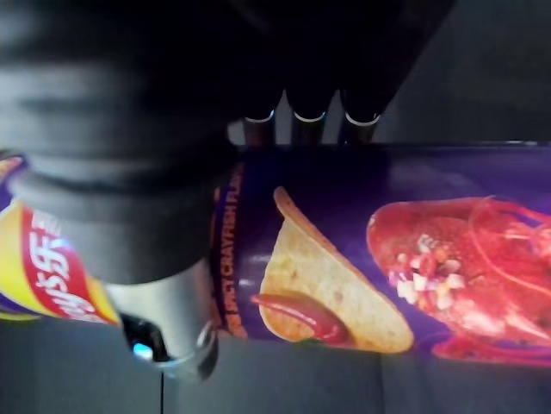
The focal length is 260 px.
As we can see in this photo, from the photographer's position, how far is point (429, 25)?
0.065 m

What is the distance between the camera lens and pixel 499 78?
0.999ft

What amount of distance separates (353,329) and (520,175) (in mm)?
65

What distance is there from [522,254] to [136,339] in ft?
0.339

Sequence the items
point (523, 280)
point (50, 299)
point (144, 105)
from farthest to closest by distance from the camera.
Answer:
point (50, 299) → point (523, 280) → point (144, 105)

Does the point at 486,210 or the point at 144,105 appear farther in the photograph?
the point at 486,210

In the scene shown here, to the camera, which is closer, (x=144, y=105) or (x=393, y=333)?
(x=144, y=105)

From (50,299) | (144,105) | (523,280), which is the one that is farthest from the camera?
(50,299)

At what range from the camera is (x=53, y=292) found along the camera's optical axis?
95mm

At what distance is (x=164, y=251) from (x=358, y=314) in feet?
0.187

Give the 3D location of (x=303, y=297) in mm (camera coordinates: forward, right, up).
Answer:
(78, 10, -24)

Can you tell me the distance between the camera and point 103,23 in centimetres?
3.5

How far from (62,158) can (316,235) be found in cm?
6.1

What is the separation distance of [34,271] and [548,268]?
0.158 metres

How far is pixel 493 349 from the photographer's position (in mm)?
74

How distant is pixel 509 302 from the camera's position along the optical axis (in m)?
0.068

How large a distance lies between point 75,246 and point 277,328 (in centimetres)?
5.9

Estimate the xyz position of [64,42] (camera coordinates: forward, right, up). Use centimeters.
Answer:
(3.4, -2.7, 2.3)

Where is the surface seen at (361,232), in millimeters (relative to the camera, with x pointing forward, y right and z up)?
(75, 27, -5)

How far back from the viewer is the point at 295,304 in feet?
0.257

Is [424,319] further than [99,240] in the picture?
Yes

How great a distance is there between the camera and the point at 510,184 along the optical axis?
0.238 feet

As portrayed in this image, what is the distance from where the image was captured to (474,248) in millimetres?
69
